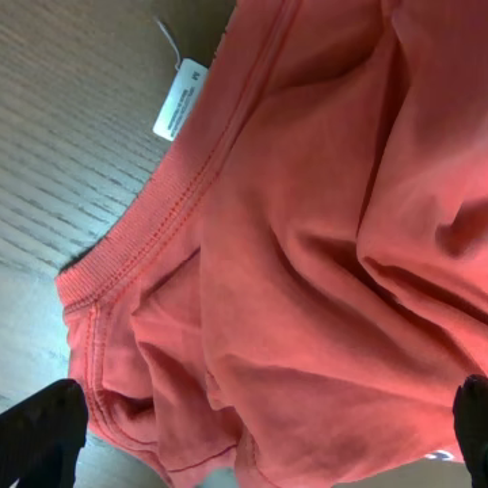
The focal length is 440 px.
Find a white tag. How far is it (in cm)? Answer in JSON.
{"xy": [189, 82], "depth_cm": 17.5}
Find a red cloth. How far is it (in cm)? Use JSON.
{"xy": [391, 235], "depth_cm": 17.9}
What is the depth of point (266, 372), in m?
0.192
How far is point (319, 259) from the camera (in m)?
0.180
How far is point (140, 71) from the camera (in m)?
0.171
